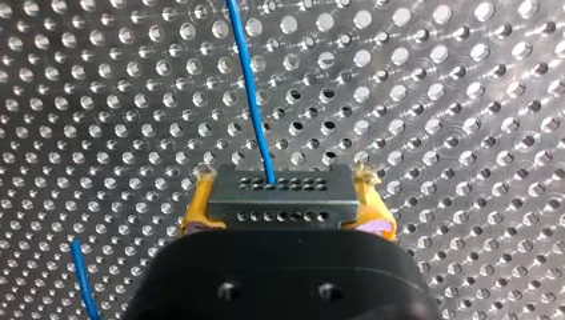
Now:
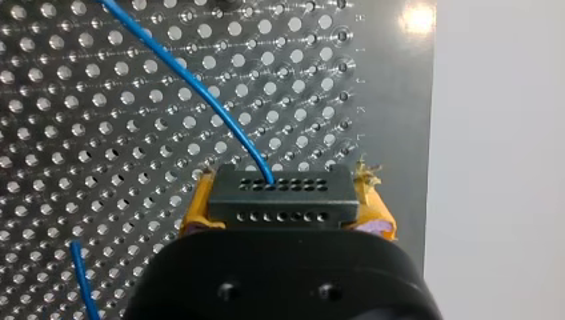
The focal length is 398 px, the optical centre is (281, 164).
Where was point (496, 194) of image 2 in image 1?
out of view
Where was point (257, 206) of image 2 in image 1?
moved
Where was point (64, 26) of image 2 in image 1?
out of view
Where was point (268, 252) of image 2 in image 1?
on the gripper
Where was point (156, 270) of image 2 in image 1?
on the gripper
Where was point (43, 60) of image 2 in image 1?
out of view
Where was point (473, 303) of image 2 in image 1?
out of view
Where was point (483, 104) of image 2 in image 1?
out of view
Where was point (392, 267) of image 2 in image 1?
on the gripper
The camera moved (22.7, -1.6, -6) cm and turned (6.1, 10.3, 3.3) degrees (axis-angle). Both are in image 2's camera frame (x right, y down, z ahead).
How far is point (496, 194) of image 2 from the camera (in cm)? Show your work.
Match in image 1: out of view, so can't triangulate
Depth ~ 31.6 cm
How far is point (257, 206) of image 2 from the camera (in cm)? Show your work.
Match in image 1: it moved, so can't triangulate
Depth ~ 11.6 cm
